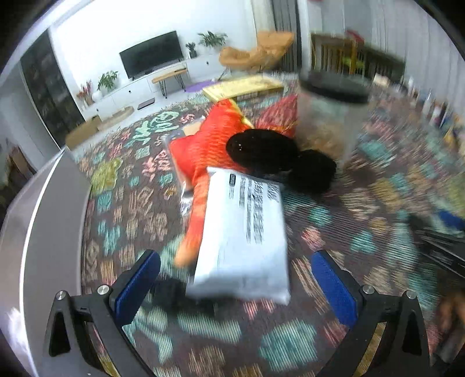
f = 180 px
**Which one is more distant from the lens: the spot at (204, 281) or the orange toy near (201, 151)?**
the orange toy near (201, 151)

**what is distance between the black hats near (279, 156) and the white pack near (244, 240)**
7.9 cm

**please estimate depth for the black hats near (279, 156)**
15.3 cm

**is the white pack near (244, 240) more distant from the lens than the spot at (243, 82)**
no

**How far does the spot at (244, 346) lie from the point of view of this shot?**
11.1 cm

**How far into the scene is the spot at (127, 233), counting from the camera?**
19.3 cm

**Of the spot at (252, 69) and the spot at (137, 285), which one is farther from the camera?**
the spot at (252, 69)

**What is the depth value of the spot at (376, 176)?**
19.1 cm

